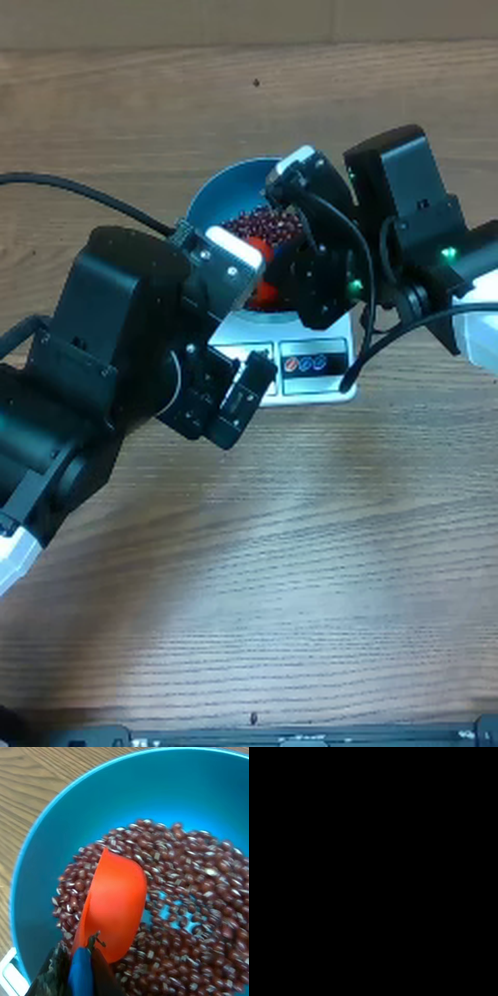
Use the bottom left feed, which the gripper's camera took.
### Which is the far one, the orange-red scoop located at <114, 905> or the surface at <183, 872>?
That's the surface at <183, 872>.

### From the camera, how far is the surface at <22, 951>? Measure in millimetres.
It's roughly 122 mm from the lens.

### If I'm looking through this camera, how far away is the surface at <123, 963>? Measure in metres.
The camera is 0.16 m from the surface at <123, 963>.

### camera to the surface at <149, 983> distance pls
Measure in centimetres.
Its depth is about 16 cm.

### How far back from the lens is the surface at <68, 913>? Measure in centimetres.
The depth is 17 cm.

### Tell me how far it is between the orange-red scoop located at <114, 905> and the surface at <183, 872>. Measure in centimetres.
Roughly 8 cm.

